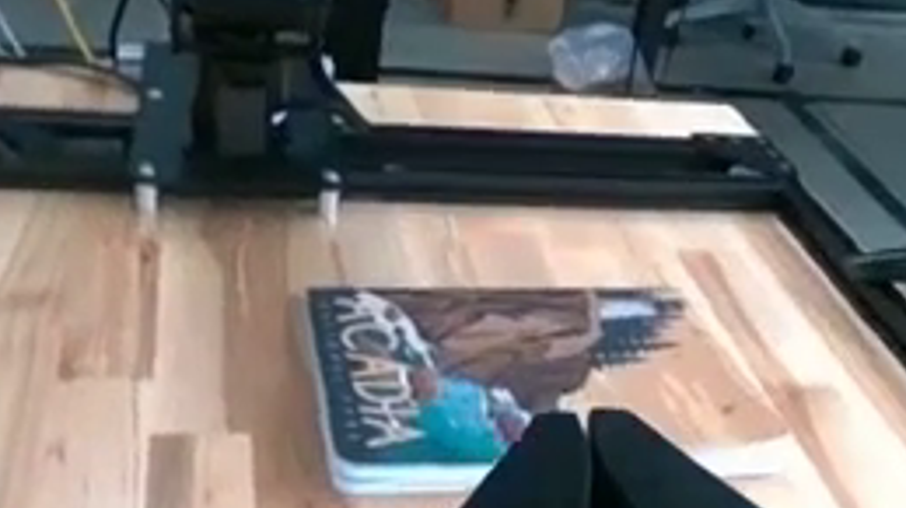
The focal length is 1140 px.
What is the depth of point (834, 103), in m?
3.288
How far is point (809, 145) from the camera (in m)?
2.979
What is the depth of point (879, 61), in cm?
363.9
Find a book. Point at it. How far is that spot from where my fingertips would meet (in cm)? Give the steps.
Where the fingertips would meet: at (598, 452), depth ~ 10.9 cm
Book: at (446, 362), depth ~ 56.0 cm
Ahead = object depth - fingertip depth = 56.0 - 10.9 = 45.1 cm
Right of the fingertips ~ -3.1 cm
Down from the fingertips ~ 3.3 cm
Straight-line distance = sqrt(ahead**2 + right**2 + down**2) = sqrt(45.1**2 + (-3.1)**2 + 3.3**2) = 45.3 cm
